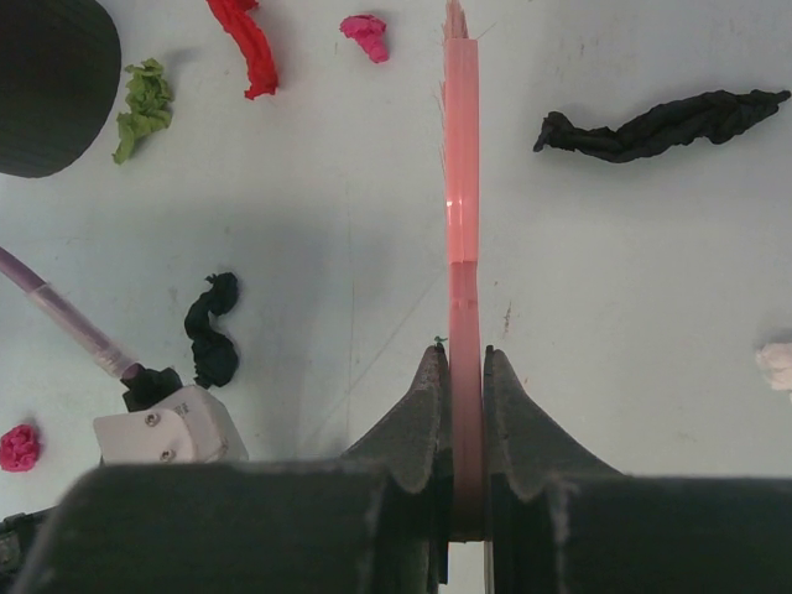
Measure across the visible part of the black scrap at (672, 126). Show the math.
True span ≈ 13.7 cm
Edges: (535, 144), (772, 114)
Span in the image = √((772 - 535)² + (144 - 114)²) = 239 px
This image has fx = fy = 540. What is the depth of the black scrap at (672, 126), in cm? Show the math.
Depth = focal length · true span / span in the image = 540 · 13.7 / 239 = 31.0 cm
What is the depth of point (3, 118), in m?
0.420
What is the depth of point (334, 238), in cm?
39.0
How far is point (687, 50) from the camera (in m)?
0.326
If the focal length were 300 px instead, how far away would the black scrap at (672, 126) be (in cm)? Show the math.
Depth = focal length · true span / span in the image = 300 · 13.7 / 239 = 17.2 cm
